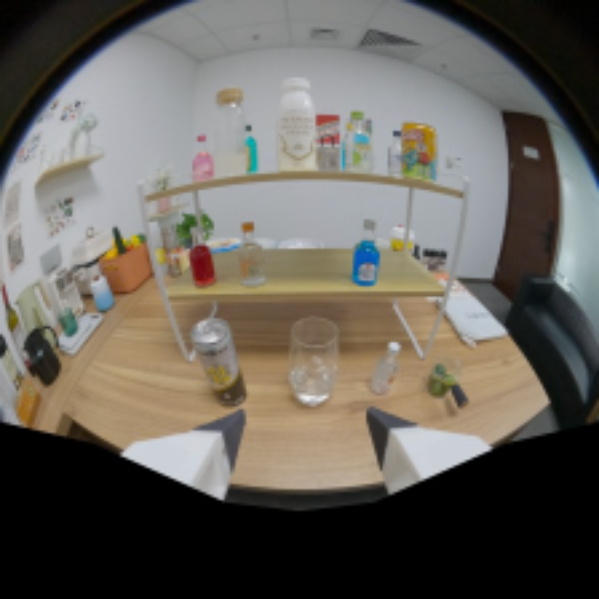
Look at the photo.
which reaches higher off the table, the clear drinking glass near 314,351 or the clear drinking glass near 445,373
The clear drinking glass near 314,351 is taller.
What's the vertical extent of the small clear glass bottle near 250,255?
It stands 25 centimetres high.
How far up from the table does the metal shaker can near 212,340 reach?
It stands 15 centimetres high.
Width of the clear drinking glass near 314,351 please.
My estimate is 6 centimetres.
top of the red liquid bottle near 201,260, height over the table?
It reaches 25 centimetres.
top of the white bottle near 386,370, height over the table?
It reaches 10 centimetres.
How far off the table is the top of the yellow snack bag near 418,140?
It reaches 41 centimetres.
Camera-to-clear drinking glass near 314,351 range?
28 centimetres from the camera.
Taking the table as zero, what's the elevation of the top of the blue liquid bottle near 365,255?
Its top is 25 centimetres up.
